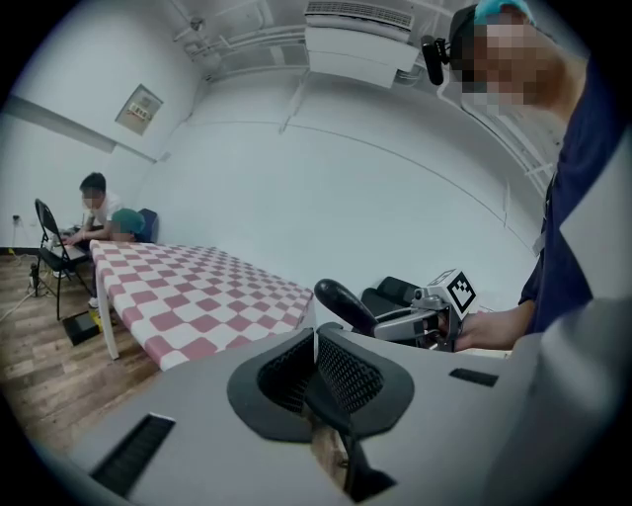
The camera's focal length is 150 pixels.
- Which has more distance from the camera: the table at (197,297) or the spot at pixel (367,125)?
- the spot at pixel (367,125)
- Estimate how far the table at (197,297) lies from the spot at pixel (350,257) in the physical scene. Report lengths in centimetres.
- about 97.5 centimetres
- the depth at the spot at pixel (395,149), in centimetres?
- about 106.9 centimetres
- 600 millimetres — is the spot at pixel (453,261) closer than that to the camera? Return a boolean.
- false
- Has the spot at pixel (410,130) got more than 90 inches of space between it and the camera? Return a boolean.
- false
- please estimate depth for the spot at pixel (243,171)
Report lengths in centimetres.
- about 121.6 centimetres
